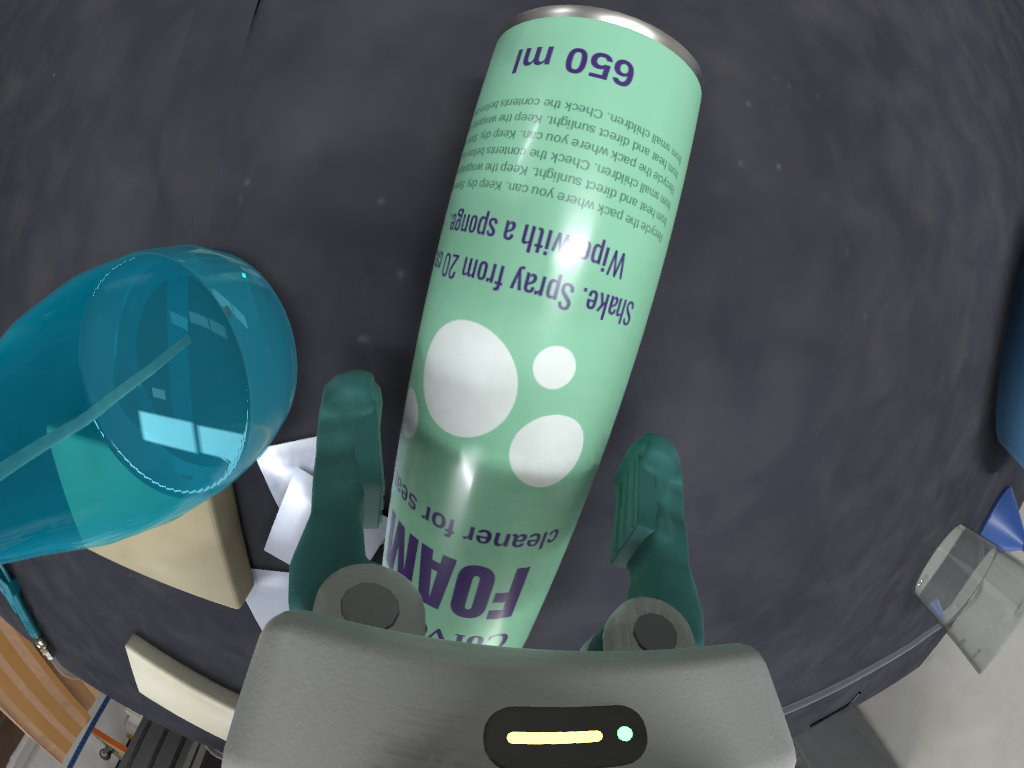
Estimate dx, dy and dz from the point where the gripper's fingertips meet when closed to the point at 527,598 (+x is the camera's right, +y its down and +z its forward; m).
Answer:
(0.007, 0.056, 0.002)

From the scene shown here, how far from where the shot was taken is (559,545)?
0.123m

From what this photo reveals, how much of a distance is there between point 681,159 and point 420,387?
9.3cm

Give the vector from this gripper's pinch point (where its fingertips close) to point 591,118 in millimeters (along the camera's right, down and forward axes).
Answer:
(20, -74, -42)

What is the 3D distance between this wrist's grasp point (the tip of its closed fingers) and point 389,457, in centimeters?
7.2

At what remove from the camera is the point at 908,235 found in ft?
0.517

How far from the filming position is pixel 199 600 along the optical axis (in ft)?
0.632

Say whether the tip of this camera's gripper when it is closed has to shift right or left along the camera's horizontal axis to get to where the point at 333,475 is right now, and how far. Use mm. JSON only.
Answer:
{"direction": "left", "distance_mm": 35}

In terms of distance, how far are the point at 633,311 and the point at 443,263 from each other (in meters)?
0.050

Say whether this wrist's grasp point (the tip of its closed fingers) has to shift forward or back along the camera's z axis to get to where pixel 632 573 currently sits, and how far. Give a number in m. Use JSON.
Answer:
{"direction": "back", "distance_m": 0.032}

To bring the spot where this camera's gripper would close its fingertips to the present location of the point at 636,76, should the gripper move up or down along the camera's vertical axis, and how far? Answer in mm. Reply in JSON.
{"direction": "up", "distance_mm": 87}

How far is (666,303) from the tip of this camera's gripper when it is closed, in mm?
89

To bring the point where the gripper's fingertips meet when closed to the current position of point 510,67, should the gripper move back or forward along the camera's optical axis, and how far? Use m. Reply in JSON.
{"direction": "back", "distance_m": 0.038}

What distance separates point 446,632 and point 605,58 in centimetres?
17.1

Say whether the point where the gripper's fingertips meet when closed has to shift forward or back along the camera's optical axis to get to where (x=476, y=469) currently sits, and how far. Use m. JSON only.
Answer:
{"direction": "back", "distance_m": 0.018}

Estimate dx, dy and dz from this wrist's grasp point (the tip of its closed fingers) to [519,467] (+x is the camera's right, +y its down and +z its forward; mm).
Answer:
(4, 7, -19)

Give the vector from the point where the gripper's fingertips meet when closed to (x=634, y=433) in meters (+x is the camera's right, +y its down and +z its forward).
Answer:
(0.055, 0.007, 0.055)

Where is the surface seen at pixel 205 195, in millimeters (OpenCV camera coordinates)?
(-129, -80, 130)

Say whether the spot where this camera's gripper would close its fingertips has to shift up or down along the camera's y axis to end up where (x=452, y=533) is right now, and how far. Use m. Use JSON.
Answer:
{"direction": "down", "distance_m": 0.027}

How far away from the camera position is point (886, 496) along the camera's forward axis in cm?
21.5
